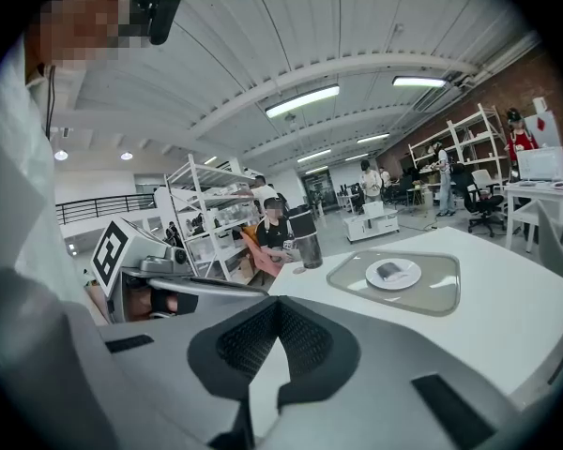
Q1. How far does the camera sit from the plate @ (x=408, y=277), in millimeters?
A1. 290 mm.

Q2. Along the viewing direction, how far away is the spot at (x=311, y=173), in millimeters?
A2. 4915 mm.

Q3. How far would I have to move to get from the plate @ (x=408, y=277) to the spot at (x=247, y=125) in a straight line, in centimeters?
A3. 340.2 cm.

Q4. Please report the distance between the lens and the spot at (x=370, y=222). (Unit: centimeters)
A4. 250.0 cm.

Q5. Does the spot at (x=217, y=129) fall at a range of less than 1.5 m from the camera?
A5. Nope.

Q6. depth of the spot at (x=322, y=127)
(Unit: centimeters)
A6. 323.6 cm.

